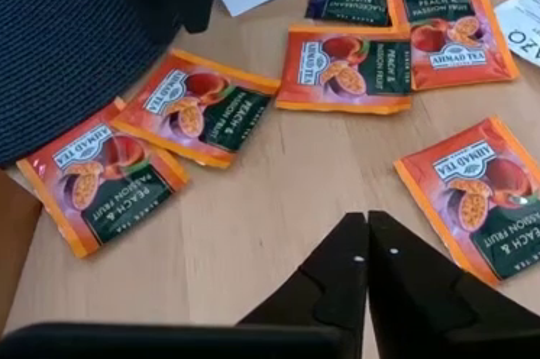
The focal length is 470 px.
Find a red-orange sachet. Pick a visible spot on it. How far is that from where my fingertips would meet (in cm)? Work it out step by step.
Where the fingertips would meet: at (358, 235), depth ≈ 11.0 cm
Red-orange sachet: at (494, 196), depth ≈ 22.9 cm
Forward = object depth - fingertip depth = 22.9 - 11.0 = 11.9 cm
Right of the fingertips ≈ 7.7 cm
Down from the fingertips ≈ 0.2 cm
Distance = sqrt(forward^2 + right^2 + down^2) = sqrt(11.9^2 + 7.7^2 + 0.2^2) = 14.2 cm
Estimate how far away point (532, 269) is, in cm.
21.4
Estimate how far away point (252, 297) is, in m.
0.21
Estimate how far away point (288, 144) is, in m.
0.26
